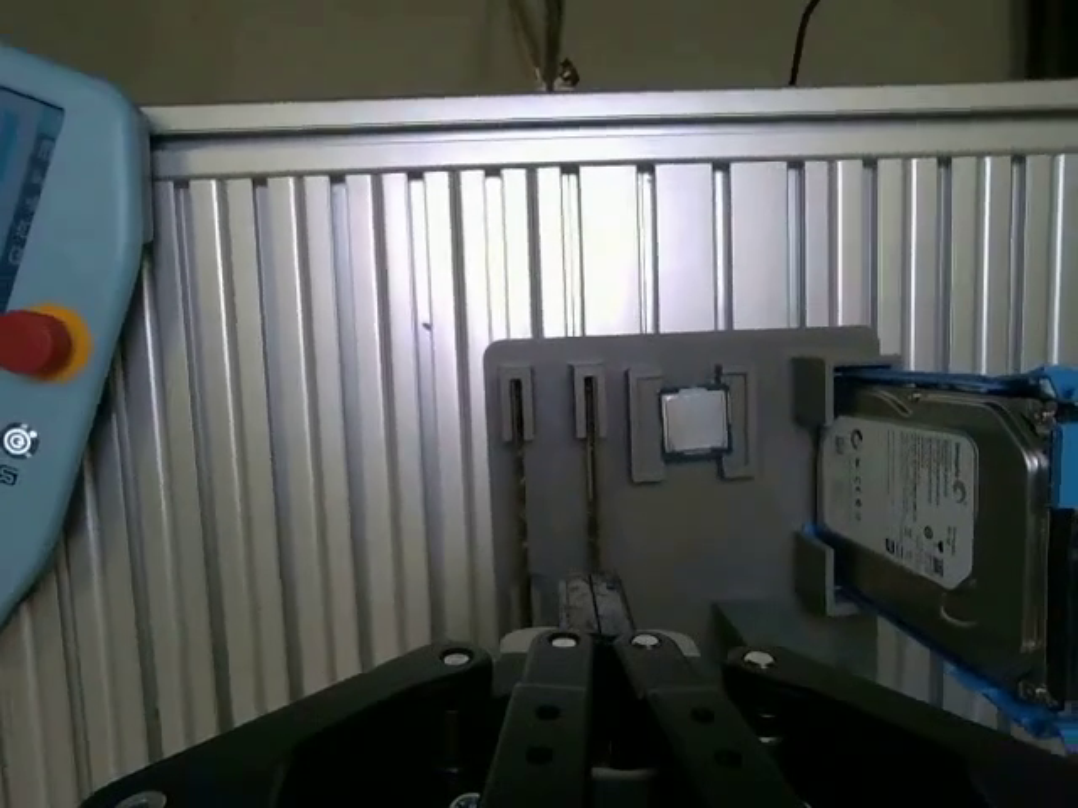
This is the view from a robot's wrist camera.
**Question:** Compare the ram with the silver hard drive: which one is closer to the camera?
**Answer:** The closer one is the silver hard drive.

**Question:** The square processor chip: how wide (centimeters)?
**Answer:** About 3.3cm.

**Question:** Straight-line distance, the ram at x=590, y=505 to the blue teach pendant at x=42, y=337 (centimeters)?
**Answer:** It comes to 26.6cm.

